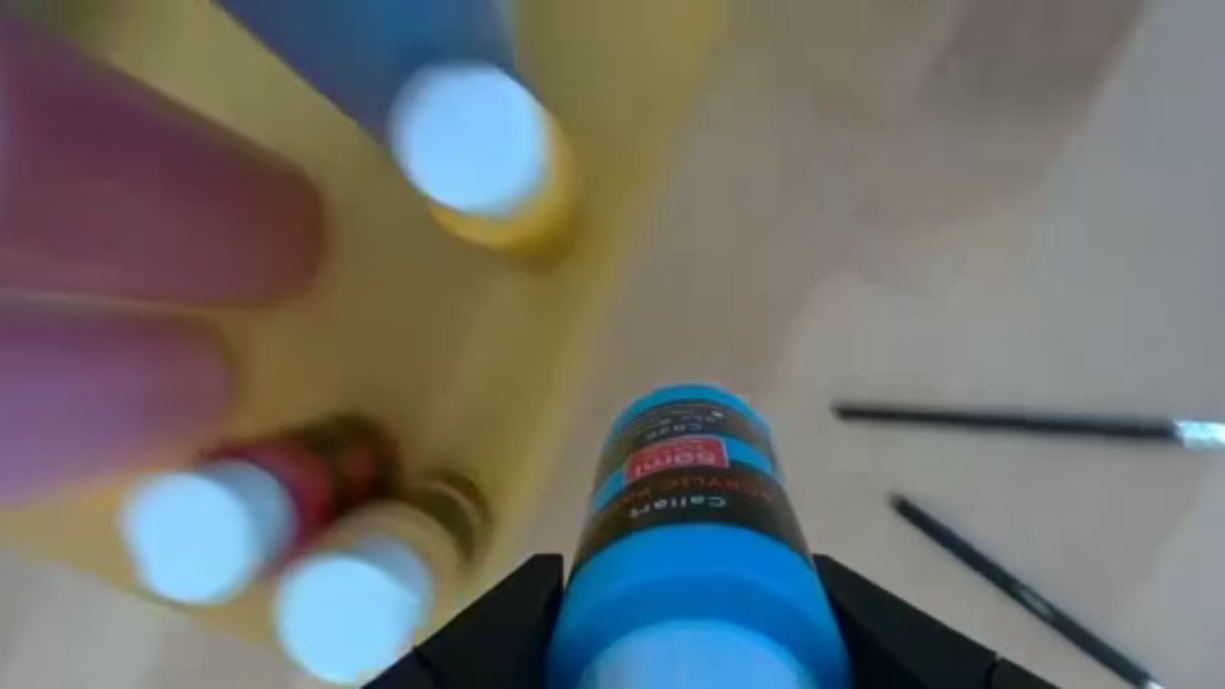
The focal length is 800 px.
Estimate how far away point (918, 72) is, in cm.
23.6
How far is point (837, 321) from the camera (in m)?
0.247
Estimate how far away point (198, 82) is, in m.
0.240
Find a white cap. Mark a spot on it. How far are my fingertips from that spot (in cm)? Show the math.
Where the fingertips would meet: at (674, 590), depth ≈ 11.0 cm
White cap: at (212, 515), depth ≈ 15.8 cm
Forward = object depth − fingertip depth = 15.8 − 11.0 = 4.8 cm
Right of the fingertips ≈ -8.7 cm
Down from the fingertips ≈ -0.6 cm
Distance = √(forward² + right² + down²) = √(4.8² + (-8.7)² + (-0.6)²) = 10.0 cm
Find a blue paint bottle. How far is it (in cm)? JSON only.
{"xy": [699, 663], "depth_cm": 7.2}
